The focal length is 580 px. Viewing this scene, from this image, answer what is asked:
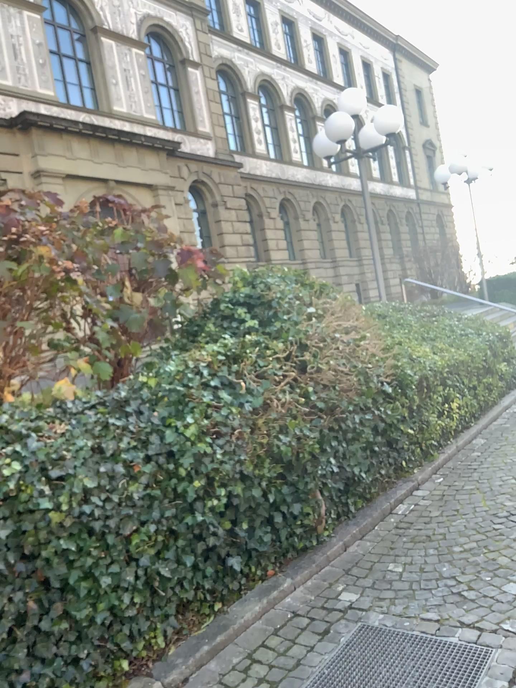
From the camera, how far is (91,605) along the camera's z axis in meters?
2.47

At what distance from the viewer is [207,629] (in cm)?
288

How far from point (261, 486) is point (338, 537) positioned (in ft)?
2.67

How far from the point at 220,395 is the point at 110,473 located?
897mm

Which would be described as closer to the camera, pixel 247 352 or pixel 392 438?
pixel 247 352

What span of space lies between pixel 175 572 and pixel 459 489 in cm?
257

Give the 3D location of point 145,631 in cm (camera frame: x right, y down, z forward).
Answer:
(-52, 137, 267)

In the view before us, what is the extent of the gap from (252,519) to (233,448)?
1.51 ft

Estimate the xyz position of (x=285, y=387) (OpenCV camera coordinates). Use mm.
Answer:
(190, 341, 3893)

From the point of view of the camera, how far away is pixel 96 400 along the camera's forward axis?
3.02m

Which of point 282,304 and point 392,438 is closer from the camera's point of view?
point 282,304

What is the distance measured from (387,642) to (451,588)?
0.60 m

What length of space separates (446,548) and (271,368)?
5.08 ft

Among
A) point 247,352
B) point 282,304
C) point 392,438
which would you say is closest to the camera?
point 247,352

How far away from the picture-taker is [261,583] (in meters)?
3.29

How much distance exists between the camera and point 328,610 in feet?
9.88

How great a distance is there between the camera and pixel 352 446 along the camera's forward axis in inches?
167

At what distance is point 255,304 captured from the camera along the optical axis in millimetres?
4535

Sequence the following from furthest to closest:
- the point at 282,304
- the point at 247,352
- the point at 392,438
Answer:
the point at 392,438, the point at 282,304, the point at 247,352

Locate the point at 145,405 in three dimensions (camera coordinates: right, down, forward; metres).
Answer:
(-0.60, 0.37, 3.12)

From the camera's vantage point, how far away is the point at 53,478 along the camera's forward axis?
2.52 metres

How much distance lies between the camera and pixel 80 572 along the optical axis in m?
2.47
